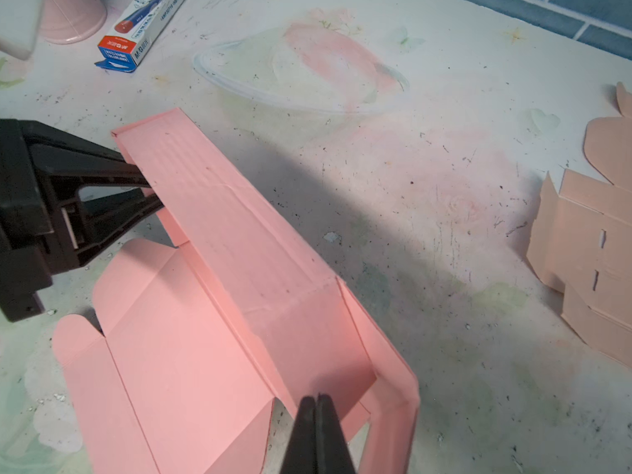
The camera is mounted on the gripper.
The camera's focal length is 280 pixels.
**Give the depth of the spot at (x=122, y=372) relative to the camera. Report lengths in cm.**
21

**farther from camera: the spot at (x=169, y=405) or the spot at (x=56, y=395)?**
spot at (x=56, y=395)

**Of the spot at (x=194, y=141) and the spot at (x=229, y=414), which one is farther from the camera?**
spot at (x=229, y=414)

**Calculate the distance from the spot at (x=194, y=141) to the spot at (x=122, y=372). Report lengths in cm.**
18

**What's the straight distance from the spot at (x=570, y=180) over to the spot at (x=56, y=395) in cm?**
53

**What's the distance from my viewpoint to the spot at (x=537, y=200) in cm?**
30

